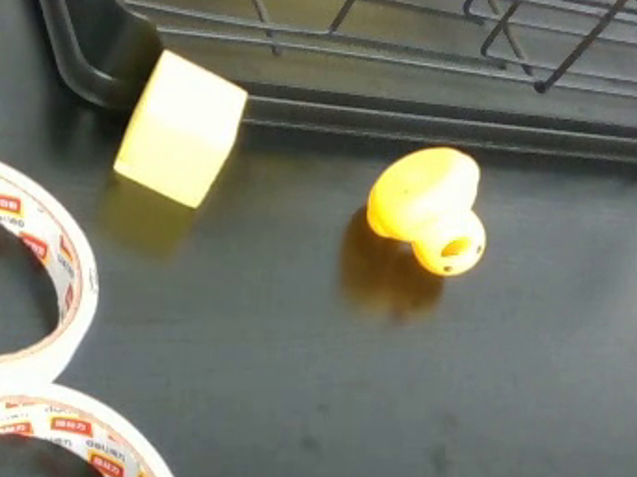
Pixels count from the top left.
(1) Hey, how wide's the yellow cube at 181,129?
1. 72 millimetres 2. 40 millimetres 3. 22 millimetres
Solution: 2
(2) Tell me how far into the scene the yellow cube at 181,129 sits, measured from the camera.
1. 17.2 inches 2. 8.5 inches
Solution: 1
